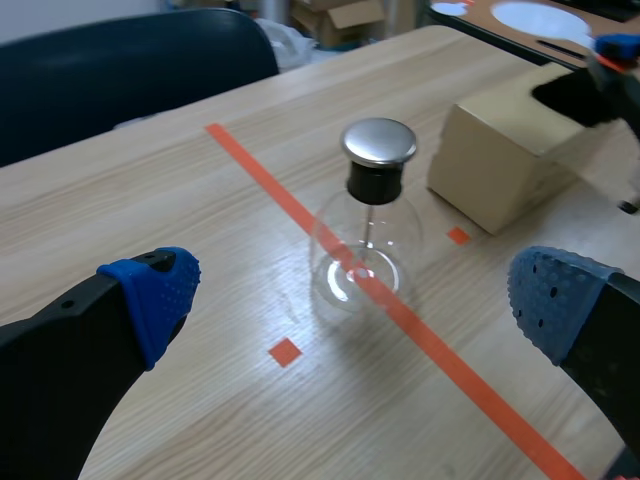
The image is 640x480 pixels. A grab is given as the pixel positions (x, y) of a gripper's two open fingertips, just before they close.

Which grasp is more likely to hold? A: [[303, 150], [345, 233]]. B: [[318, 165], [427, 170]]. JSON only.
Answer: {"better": "B", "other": "slips"}

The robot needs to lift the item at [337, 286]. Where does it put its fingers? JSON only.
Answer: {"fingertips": [[313, 168], [430, 196]]}

